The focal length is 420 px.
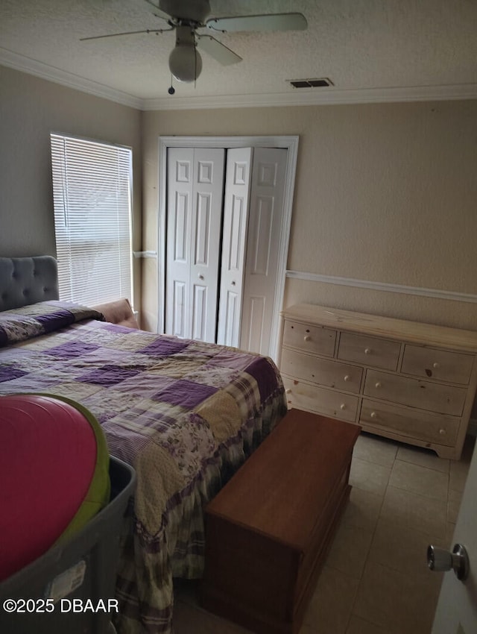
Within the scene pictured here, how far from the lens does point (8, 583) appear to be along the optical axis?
761 millimetres

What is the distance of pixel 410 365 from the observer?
2910 mm

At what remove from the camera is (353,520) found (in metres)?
2.31

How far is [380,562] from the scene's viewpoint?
6.68 feet

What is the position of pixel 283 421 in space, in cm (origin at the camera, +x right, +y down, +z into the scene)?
(25, 59, 235)

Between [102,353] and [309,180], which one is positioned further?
[309,180]

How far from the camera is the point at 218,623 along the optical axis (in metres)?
1.71

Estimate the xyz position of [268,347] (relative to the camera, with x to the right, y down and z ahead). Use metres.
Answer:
(0.29, 0.30, 3.97)

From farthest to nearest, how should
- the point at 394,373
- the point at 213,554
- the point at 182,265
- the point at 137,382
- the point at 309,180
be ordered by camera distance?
the point at 182,265 > the point at 309,180 > the point at 394,373 > the point at 137,382 > the point at 213,554

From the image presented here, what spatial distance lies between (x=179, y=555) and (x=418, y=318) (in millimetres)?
2492

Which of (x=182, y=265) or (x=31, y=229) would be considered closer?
(x=31, y=229)

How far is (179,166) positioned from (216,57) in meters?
1.89

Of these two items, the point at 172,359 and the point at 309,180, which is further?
the point at 309,180

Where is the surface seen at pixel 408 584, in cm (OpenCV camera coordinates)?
(78, 123, 192)

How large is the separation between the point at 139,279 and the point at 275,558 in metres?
3.48

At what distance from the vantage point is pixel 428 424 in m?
2.93

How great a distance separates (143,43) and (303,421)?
7.92 ft

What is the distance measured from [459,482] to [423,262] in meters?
1.59

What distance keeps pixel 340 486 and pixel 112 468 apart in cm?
135

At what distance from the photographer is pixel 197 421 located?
1839 mm

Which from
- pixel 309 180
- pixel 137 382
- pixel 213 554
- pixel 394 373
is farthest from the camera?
pixel 309 180

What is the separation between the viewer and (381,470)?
279 centimetres

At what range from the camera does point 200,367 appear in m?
2.35
